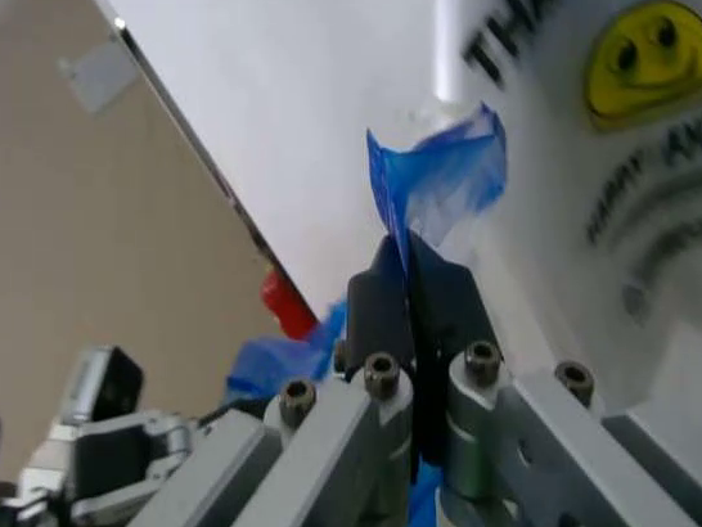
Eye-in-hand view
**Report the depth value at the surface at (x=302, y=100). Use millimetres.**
625

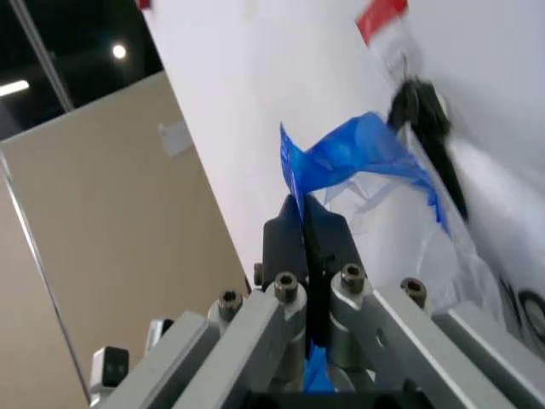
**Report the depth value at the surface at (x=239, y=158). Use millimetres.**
713

